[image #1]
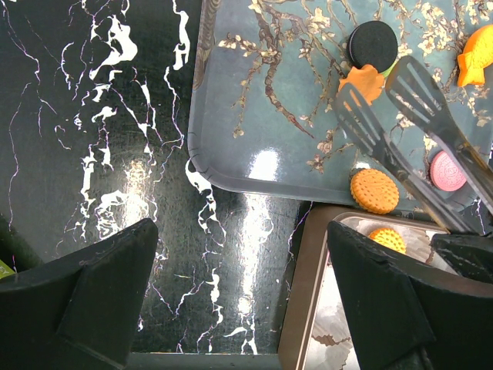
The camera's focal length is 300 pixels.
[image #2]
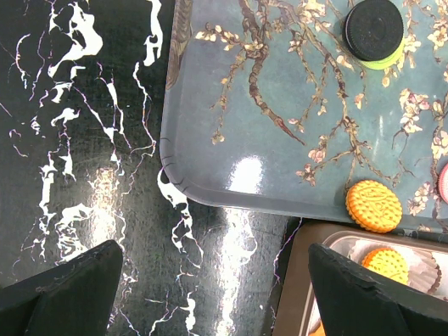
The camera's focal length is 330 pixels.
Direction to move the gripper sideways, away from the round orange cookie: left.
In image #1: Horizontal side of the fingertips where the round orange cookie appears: right
